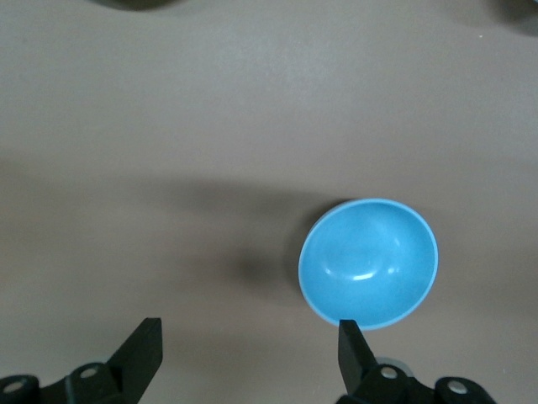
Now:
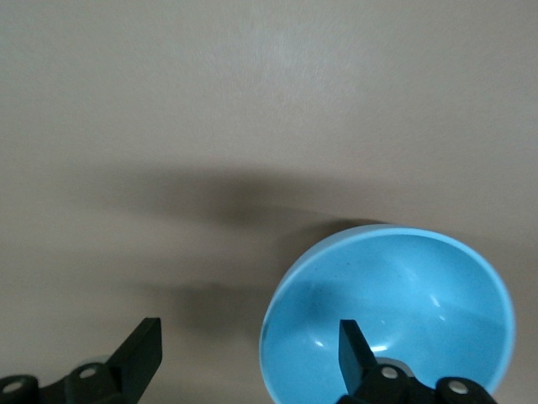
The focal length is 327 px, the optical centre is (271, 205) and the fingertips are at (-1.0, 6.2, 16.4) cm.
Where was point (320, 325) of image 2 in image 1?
[330, 263]
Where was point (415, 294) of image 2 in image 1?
[386, 241]
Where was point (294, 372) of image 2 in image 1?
[317, 288]
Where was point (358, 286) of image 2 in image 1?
[352, 238]
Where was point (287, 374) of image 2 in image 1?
[313, 288]
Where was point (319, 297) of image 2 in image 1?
[329, 246]
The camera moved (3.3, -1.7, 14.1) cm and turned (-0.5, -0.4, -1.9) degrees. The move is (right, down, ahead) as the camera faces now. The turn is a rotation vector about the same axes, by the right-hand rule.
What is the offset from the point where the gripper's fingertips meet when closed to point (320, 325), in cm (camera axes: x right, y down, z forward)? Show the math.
In image 1: (330, 263)
Lens distortion: small
With the camera's turn undone = (330, 263) rotated by (0.5, 0.4, 1.9) degrees = (330, 262)
Disparity in y = 262 - 325 = -63 px
Pixels from centre = 262 - 205 = 57 px
Depth = (focal length · move down - pixels from centre · move ahead) / disparity = (327 · (-1.7) - 57 · 14.1) / (-63) = (-555.9 - 803.7) / (-63) = -1359.6 / (-63) = 21.6 cm
Right of the camera = (x - centre x) · depth / focal length = (320 - 271) · 21.6 / 327 = 3.2 cm
Down from the camera = (y - centre y) · depth / focal length = (325 - 205) · 21.6 / 327 = 7.9 cm
Offset = (right, down, depth) - fingertips = (3.2, 7.9, 21.6) - (-1.0, 6.2, 16.4) = (4.2, 1.7, 5.2) cm
Would closing now pinch that exact spot? no
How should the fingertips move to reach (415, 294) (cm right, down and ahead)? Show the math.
In image 1: (386, 241)
Lens distortion: small
With the camera's turn undone = (386, 241) rotated by (0.5, 0.4, 1.9) degrees = (387, 242)
Disparity in y = 242 - 294 = -52 px
Pixels from centre = 242 - 205 = 37 px
Depth = (focal length · move down - pixels from centre · move ahead) / disparity = (327 · (-1.7) - 37 · 14.1) / (-52) = (-555.9 - 521.7) / (-52) = -1077.6 / (-52) = 20.7 cm
Right of the camera = (x - centre x) · depth / focal length = (415 - 271) · 20.7 / 327 = 9.1 cm
Down from the camera = (y - centre y) · depth / focal length = (294 - 205) · 20.7 / 327 = 5.6 cm
Offset = (right, down, depth) - fingertips = (9.1, 5.6, 20.7) - (-1.0, 6.2, 16.4) = (10.1, -0.6, 4.3) cm
Would closing now pinch that exact spot? no
